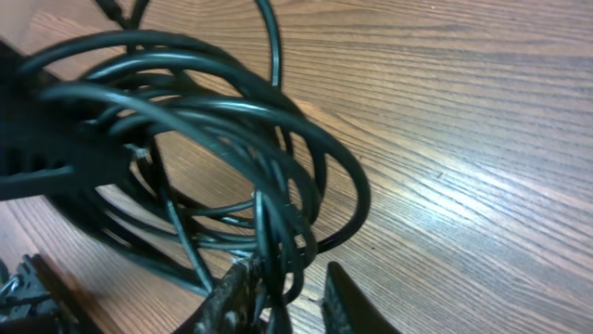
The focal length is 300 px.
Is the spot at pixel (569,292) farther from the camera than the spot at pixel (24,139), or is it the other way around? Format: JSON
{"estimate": "spot at pixel (569,292)"}
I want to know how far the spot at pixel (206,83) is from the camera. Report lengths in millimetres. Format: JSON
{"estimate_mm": 400}
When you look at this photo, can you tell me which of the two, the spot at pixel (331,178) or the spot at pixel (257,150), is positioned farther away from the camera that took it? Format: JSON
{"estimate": "spot at pixel (331,178)"}
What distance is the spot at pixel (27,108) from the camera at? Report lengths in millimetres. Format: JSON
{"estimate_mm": 70}
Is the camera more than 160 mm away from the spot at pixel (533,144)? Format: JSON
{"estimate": true}
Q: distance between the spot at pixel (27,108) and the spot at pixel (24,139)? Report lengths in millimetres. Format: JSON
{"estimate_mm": 8}
